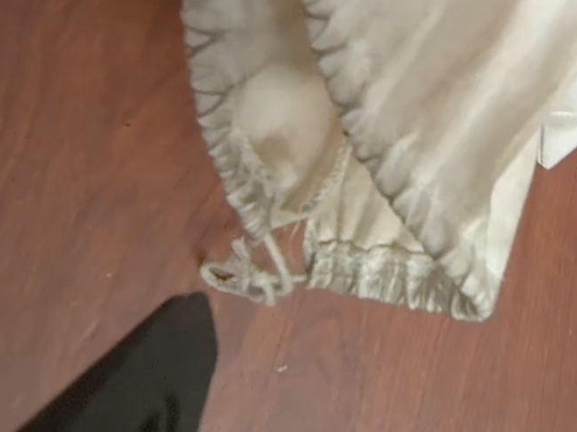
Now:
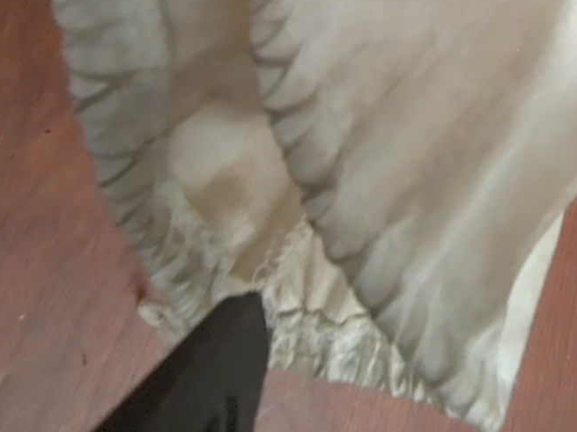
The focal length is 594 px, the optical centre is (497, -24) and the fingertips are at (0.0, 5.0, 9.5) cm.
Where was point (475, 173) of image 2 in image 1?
[462, 107]
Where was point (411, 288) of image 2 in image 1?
[418, 185]
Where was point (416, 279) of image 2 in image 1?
[421, 179]
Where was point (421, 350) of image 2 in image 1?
[426, 229]
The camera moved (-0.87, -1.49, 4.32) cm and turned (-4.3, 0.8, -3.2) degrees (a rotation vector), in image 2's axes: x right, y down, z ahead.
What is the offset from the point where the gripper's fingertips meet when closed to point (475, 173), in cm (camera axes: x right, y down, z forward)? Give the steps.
Match in image 1: (462, 107)
Lens distortion: small
Without the rotation = (462, 107) rotated by (4.3, -0.8, 3.2) degrees = (448, 59)
Shift in y = 59 − 173 = -114 px
Pixels from centre = 59 − (-24) = 83 px
Depth = (focal length × move down − pixels from centre × move ahead) / shift = (594 × (-1.49) − 83 × 4.32) / (-114) = (-885.06 − 358.56) / (-114) = -1243.62 / (-114) = 10.9 cm
Right of the camera ≈ -0.4 cm
Down from the camera ≈ 3.4 cm
Offset = (right, down, depth) − fingertips = (-0.4, 3.4, 10.9) − (0.0, 5.0, 9.5) = (-0.4, -1.6, 1.4) cm
Between the fingers? no
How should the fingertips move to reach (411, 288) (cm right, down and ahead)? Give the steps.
Match in image 1: (418, 185)
Lens distortion: small
Without the rotation = (418, 185) rotated by (4.3, -0.8, 3.2) degrees = (401, 132)
Shift in y = 132 − 288 = -156 px
Pixels from centre = 132 − (-24) = 156 px
Depth = (focal length × move down − pixels from centre × move ahead) / shift = (594 × (-1.49) − 156 × 4.32) / (-156) = (-885.06 − 673.92) / (-156) = -1558.98 / (-156) = 10.0 cm
Right of the camera ≈ -1.4 cm
Down from the camera ≈ 4.9 cm
Offset = (right, down, depth) − fingertips = (-1.4, 4.9, 10.0) − (0.0, 5.0, 9.5) = (-1.4, -0.1, 0.5) cm
Between the fingers? yes
